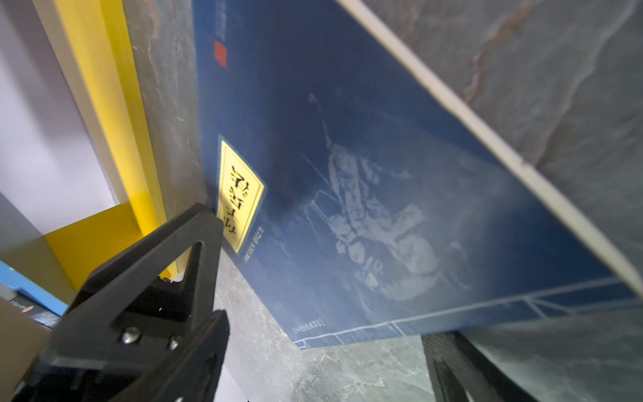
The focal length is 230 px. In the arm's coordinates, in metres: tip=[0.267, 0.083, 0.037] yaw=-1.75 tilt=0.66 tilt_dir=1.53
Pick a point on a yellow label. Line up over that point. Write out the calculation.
Yellow label: pixel (242, 187)
Where the gripper would land: (353, 280)
Offset right in the image: about -0.080 m
Offset up in the image: about 0.023 m
Image right, in the arm's axes = (cos(yaw), sin(yaw)) = (cos(-1.75), sin(-1.75)) = (-0.178, -0.984)
Image up, in the arm's axes = (-sin(yaw), cos(yaw)) = (0.984, -0.178)
Move = offset right * image right + offset up * image up = -0.080 * (-0.178, -0.984) + 0.023 * (0.984, -0.178) = (0.037, 0.075) m
Target = tip + move = (0.267, 0.083) + (0.037, 0.075) = (0.304, 0.158) m
Length of the move = sqrt(0.037^2 + 0.075^2) = 0.084 m
Already lined up (within 0.02 m)? 0.084 >= 0.02, so no
